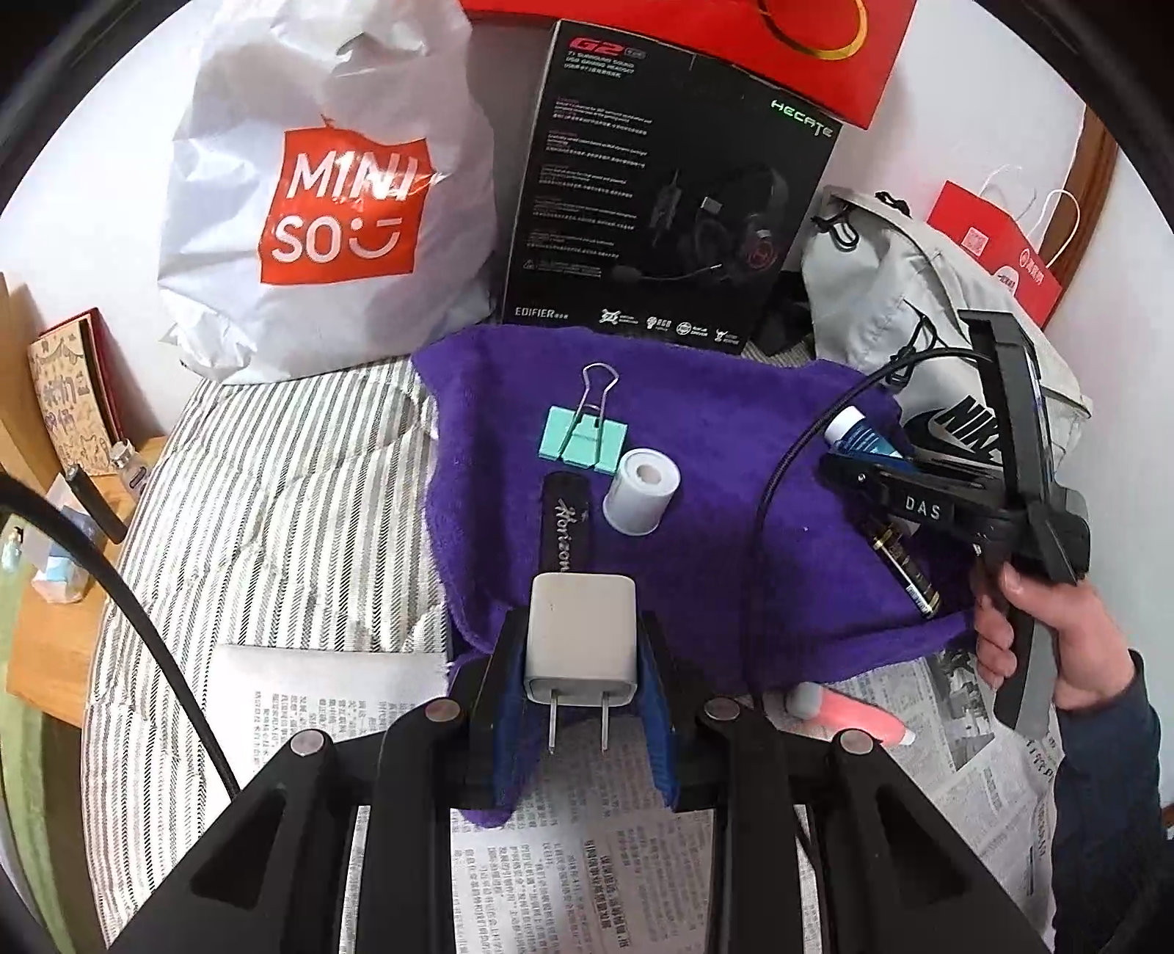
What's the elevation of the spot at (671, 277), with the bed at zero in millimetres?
60
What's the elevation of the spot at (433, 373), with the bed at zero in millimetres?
26
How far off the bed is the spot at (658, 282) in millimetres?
54
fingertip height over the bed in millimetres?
56
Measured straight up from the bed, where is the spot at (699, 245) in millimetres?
91
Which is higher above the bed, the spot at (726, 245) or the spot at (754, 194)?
spot at (754, 194)
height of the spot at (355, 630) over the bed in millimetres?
0
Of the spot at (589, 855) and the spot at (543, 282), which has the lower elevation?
spot at (589, 855)
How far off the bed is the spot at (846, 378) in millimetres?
41
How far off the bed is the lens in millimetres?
179
